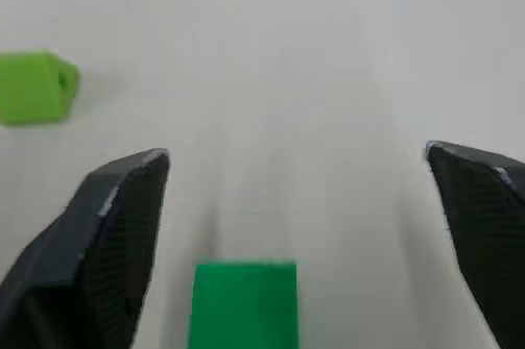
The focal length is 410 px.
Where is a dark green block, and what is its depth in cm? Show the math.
Location: (243, 317)
Edge pixels: (189, 321), (297, 321)
Size in pixels = 297 − 189 = 108 px
True size ≈ 2.9 cm
Distance from the camera = focal length × true size / size in pixels = 410 × 2.9 / 108 = 11.0 cm
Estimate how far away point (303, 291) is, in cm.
12.4
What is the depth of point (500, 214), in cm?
7.1
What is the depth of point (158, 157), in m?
0.10
